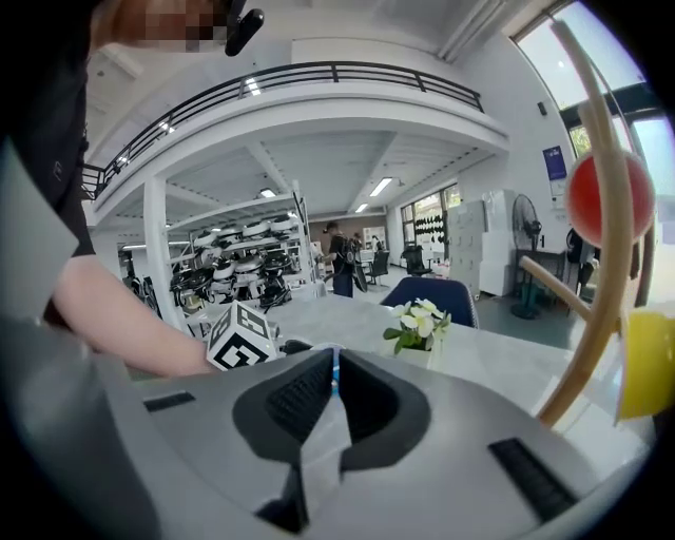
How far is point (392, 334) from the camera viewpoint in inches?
10.88

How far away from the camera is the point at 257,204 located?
1513 mm

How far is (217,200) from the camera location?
3.39 meters

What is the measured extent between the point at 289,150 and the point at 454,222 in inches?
131.41

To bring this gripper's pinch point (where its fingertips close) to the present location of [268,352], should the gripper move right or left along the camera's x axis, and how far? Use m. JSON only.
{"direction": "left", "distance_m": 0.081}

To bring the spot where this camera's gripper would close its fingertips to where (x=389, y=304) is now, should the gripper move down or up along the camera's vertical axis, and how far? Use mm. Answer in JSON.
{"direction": "down", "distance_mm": 92}

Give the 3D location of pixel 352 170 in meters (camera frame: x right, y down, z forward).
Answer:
(0.268, -2.239, 3.157)

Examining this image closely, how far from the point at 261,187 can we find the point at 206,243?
2421 millimetres

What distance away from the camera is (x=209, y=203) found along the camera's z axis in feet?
10.18

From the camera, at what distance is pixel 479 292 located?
235.0cm

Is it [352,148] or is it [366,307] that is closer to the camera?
[366,307]

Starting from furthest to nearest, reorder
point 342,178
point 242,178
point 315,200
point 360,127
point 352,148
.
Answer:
point 315,200 → point 342,178 → point 242,178 → point 352,148 → point 360,127

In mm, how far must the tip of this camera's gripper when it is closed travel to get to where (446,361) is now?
328

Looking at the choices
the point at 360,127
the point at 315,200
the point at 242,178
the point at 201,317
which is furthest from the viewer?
the point at 315,200

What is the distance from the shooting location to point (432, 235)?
449.9 cm

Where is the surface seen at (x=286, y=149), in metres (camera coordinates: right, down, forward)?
(-0.850, -1.916, 2.055)

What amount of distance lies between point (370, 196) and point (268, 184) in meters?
2.78

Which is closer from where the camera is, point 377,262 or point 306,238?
point 306,238

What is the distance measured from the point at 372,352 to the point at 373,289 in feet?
12.11

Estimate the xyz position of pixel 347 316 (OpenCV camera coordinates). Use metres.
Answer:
(0.026, 0.171, 0.582)

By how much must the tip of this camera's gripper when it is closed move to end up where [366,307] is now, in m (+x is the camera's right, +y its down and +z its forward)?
(0.114, 0.096, 0.535)

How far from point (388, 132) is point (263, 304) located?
297.2 centimetres

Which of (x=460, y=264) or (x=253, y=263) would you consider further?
(x=460, y=264)

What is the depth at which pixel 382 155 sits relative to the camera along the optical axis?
7.465 feet

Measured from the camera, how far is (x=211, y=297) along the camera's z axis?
5.133ft

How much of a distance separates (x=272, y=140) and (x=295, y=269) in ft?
6.21

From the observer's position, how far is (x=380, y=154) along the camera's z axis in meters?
2.35
